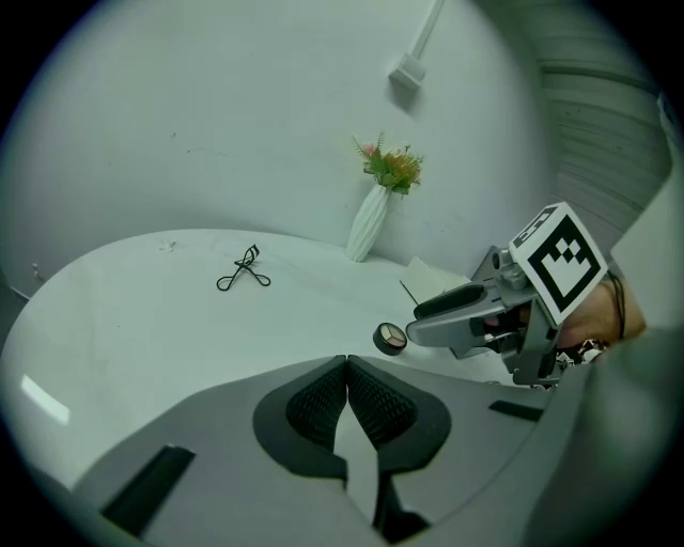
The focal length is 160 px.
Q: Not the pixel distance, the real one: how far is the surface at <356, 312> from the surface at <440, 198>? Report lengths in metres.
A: 0.559 m.
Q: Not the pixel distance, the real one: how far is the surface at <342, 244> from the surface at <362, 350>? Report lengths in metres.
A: 0.366 m.
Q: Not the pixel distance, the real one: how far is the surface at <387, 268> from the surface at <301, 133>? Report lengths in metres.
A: 0.442 m.
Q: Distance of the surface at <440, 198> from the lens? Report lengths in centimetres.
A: 52.6 cm.
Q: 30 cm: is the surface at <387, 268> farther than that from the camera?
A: Yep.
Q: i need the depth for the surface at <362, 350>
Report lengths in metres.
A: 0.208 m.
